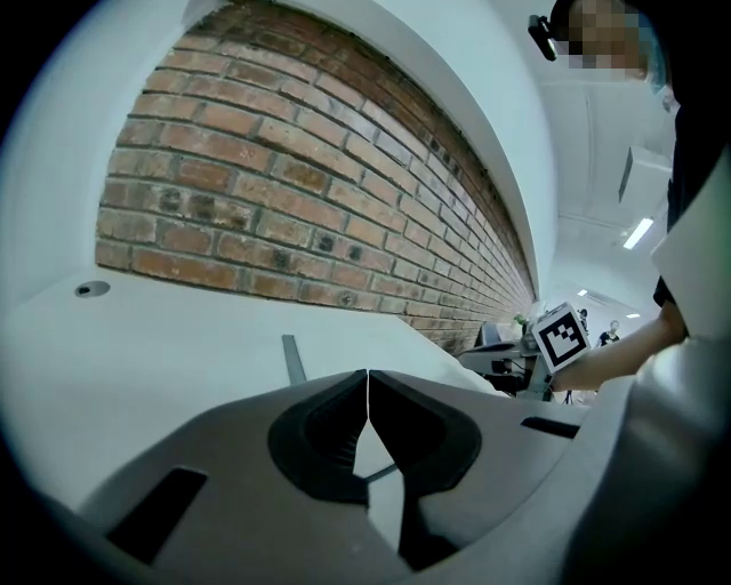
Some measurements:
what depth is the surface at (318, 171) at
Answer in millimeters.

About 311 mm

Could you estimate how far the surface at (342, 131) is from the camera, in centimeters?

About 30.1 cm

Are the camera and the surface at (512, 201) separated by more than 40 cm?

Yes

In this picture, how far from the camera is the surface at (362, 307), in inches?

About 19.3 in

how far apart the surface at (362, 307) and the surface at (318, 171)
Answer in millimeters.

About 358 mm

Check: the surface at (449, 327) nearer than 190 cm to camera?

Yes

